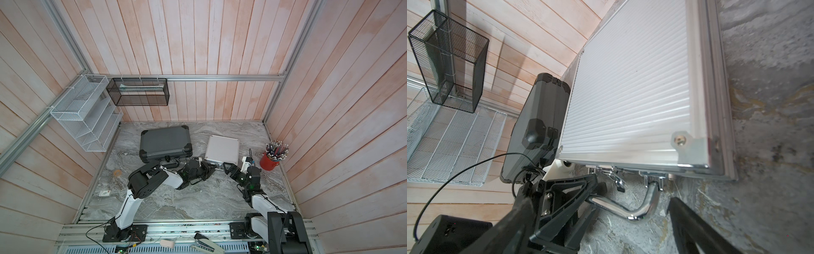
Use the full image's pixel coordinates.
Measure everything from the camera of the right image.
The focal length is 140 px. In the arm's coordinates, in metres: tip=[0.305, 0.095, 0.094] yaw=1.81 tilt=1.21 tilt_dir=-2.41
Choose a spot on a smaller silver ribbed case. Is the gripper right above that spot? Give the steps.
Smaller silver ribbed case: at (627, 92)
Going straight down, the gripper lands at: (649, 207)
Gap right in the image ≈ 0.015 m (measured in the arm's xy plane; from this camera angle, the point appears left of the landing spot)
Gap up in the image ≈ 0.092 m
Image right, in the arm's axes = (cos(yaw), sin(yaw)) = (cos(1.81), sin(1.81)) = (-0.237, 0.972)
Image up, in the arm's axes = (-sin(yaw), cos(yaw)) = (-0.972, -0.237)
Move = gap right × image right + gap up × image up = 0.015 × (-0.237, 0.972) + 0.092 × (-0.972, -0.237) = (-0.093, -0.007) m
Goal = tip + move = (0.305, 0.095) + (-0.093, -0.007) = (0.212, 0.088) m
Distance to move = √((-0.093)² + (-0.007)²) = 0.093 m
Lined up (within 0.02 m)? 0.093 ≥ 0.02, so no
